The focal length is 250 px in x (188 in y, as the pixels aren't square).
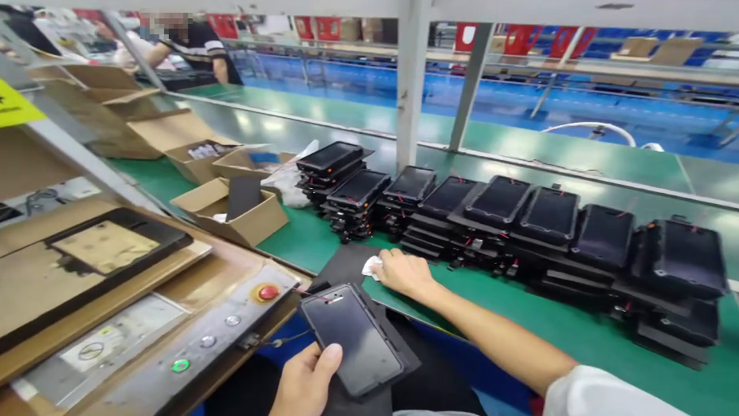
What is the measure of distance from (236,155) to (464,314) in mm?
854

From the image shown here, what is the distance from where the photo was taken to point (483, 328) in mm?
328

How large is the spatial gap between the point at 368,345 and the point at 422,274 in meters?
0.205

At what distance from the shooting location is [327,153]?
2.038ft

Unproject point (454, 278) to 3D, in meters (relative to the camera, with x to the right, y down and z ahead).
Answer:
(0.196, 0.215, 0.539)

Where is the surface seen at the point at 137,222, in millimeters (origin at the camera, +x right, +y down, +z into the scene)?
(-430, 40, 497)

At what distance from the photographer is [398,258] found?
1.606 feet

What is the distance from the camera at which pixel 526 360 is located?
0.905 ft

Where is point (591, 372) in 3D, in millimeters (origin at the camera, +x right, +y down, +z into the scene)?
(254, 249, 237)

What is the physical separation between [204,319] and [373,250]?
0.368 m

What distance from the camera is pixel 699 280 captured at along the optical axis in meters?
0.297

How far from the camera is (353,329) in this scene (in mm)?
292

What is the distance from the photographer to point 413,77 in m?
0.502

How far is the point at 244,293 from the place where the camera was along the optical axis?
0.442 metres

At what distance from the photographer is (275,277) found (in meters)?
0.478
